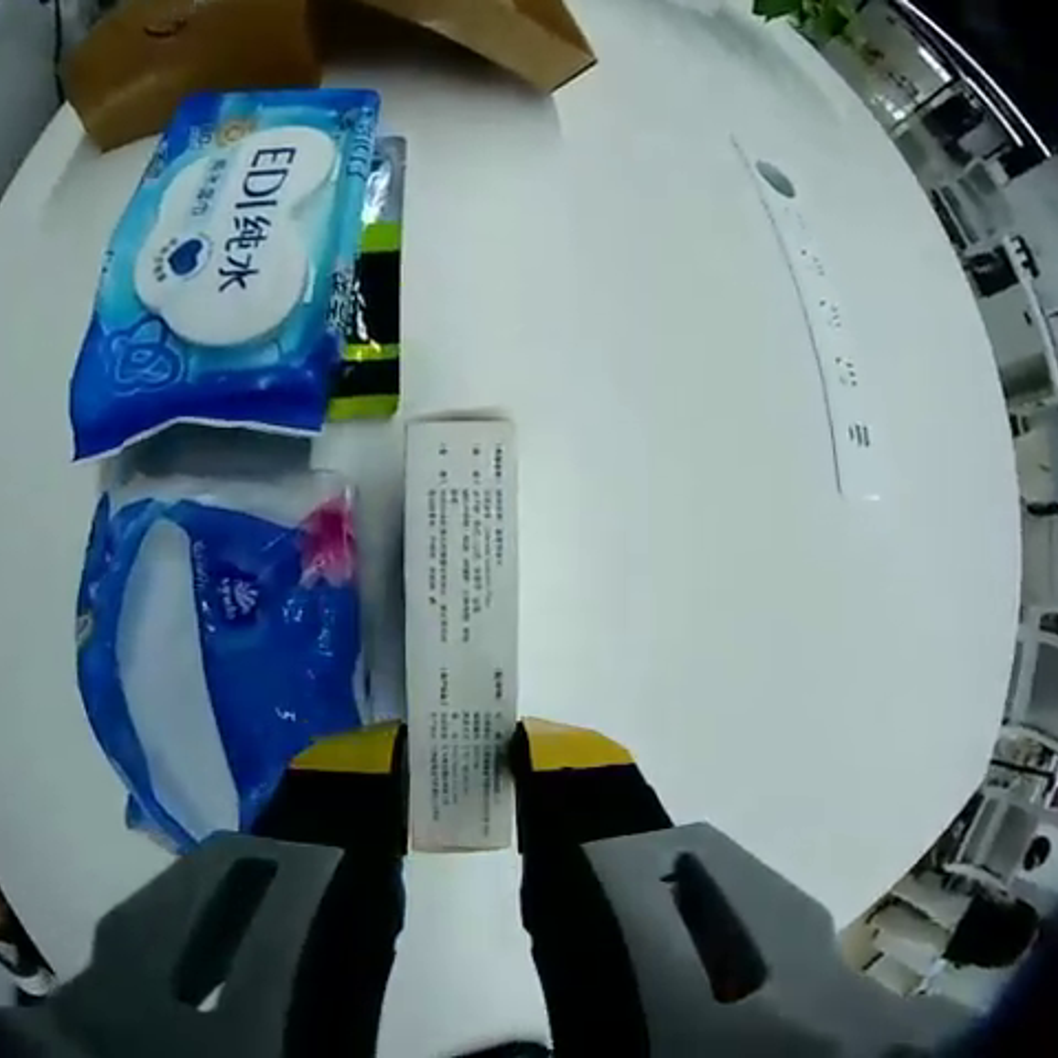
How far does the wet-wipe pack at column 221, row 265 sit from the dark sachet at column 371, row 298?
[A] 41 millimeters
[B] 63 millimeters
[B] 63 millimeters
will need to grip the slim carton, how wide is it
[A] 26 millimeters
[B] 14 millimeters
[A] 26 millimeters
